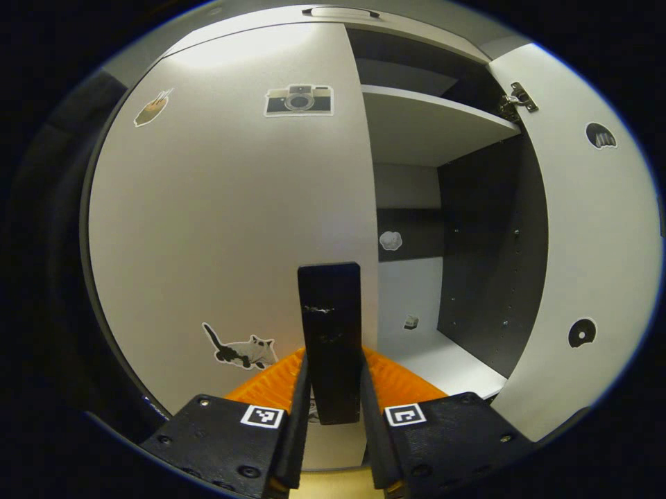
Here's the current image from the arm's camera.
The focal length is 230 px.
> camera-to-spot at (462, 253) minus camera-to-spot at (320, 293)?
28.3 centimeters.
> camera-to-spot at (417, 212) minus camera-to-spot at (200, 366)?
30.9 centimeters.
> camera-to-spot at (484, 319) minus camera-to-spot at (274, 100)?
18.9 centimeters.
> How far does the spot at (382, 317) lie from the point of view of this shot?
46.2 centimeters.
